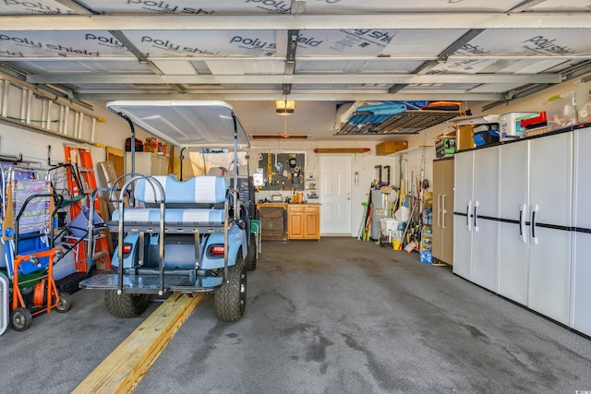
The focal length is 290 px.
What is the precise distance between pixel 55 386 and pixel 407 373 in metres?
2.31

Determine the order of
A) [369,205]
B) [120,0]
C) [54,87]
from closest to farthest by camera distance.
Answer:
1. [120,0]
2. [54,87]
3. [369,205]

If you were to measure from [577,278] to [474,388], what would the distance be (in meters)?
1.69

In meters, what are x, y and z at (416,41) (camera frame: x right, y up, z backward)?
(1.07, 1.37, -2.53)

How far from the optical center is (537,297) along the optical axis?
3.02m

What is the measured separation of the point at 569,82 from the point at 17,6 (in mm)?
5386

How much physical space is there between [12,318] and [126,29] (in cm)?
274

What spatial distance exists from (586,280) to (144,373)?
369 cm

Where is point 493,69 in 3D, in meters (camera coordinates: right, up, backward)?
(2.19, 1.41, -3.18)

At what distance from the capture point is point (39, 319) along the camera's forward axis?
2789mm

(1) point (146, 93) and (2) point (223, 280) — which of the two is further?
(1) point (146, 93)

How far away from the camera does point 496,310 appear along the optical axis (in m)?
3.15

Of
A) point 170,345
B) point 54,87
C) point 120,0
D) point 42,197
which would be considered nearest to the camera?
point 120,0

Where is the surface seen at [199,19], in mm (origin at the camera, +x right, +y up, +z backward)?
(-711, 1307, -2117)

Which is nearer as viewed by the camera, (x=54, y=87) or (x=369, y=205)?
(x=54, y=87)

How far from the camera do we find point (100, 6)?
2.05m

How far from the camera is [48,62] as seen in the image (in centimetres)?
309

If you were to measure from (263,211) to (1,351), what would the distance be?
5548 millimetres

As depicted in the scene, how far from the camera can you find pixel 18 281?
8.80 ft

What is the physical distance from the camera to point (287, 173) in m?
8.44

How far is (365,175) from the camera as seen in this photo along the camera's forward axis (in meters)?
8.48

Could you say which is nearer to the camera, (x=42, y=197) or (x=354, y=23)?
(x=354, y=23)

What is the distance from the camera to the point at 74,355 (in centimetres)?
218
